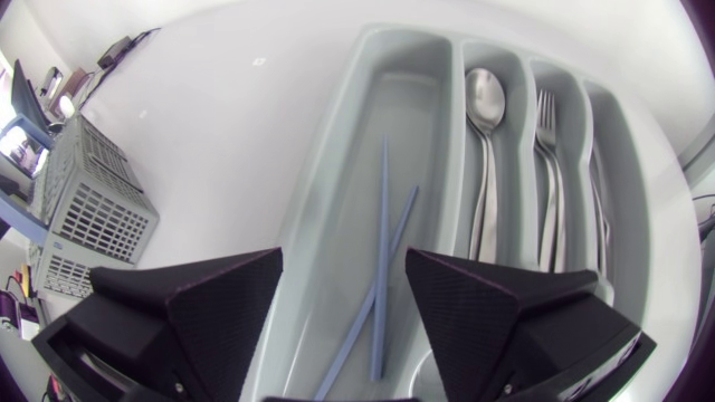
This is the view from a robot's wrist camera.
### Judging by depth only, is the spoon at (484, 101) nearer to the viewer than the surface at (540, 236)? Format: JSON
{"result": false}

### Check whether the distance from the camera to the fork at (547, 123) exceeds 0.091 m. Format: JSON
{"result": true}

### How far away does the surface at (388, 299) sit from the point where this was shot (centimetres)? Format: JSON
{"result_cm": 15.5}

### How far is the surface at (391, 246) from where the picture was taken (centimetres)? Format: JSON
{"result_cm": 17.1}

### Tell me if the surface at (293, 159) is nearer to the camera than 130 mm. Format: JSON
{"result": false}

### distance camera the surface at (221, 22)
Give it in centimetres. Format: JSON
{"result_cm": 41.7}

